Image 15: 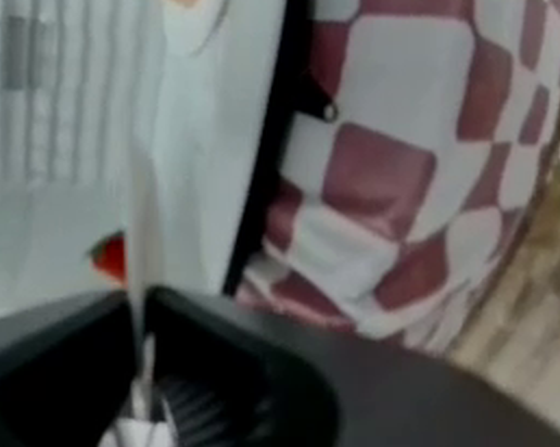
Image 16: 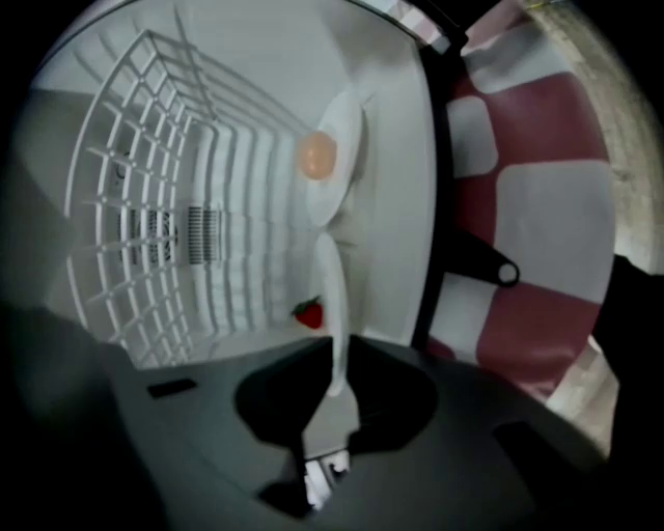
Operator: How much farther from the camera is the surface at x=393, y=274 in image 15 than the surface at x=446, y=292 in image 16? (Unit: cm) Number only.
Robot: 14.1
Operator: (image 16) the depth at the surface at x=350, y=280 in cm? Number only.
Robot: 13.5
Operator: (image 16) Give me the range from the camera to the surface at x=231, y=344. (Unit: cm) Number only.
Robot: 20.3
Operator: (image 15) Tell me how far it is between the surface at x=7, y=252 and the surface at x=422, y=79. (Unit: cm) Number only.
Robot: 34.7
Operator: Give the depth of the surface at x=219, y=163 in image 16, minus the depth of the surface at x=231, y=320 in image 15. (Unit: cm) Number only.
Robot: 8.6
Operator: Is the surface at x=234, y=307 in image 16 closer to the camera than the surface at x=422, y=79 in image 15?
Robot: No.
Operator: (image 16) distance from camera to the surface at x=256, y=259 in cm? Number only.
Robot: 22.9
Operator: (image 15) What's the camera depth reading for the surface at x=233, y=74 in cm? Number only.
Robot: 23.7
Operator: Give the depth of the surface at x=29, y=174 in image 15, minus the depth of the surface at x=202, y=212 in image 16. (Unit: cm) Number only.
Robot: 13.0
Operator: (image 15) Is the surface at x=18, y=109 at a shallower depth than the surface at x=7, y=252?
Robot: No.
